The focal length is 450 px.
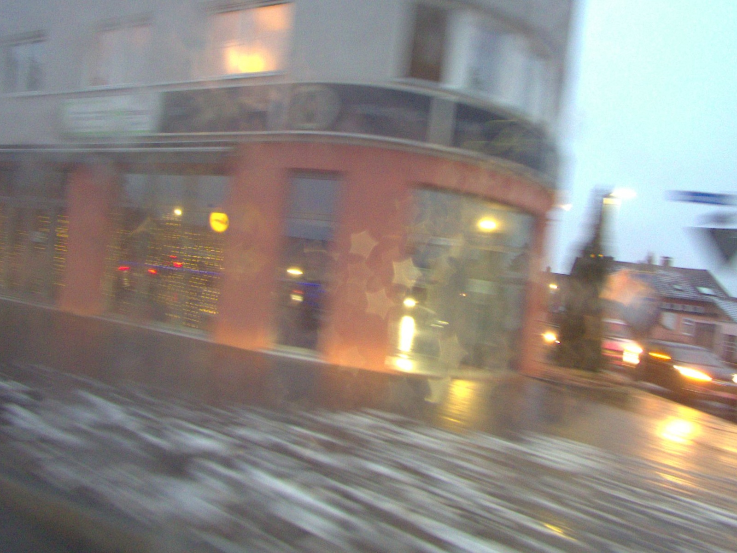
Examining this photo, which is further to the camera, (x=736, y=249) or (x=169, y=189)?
(x=169, y=189)

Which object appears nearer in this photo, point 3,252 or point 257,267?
point 257,267

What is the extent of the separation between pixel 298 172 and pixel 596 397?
21.0 feet

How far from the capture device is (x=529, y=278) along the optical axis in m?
8.79

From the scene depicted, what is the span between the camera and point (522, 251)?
27.7 feet

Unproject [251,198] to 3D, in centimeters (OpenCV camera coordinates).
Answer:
(-192, -122, 742)

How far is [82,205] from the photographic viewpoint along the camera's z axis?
8919 millimetres

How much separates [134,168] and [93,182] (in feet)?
3.29

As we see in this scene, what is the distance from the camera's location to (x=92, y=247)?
8.72m

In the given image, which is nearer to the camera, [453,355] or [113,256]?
[453,355]

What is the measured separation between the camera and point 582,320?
9.79 meters

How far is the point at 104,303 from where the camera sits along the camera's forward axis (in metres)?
8.81

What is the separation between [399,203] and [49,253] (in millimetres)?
7649

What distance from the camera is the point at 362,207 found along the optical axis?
6982 millimetres

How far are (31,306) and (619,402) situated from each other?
1165 cm

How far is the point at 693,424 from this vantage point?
9.57m

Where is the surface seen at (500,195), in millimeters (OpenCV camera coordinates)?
(2188, -1283, 7655)

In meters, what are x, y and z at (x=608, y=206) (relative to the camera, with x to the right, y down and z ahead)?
(5.27, -1.48, 10.24)

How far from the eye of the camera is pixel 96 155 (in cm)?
849

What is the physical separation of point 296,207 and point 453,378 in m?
3.68

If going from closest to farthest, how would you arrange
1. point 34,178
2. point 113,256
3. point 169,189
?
point 169,189 < point 113,256 < point 34,178

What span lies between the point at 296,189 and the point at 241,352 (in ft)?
8.78

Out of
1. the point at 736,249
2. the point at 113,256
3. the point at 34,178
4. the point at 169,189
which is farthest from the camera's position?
the point at 34,178
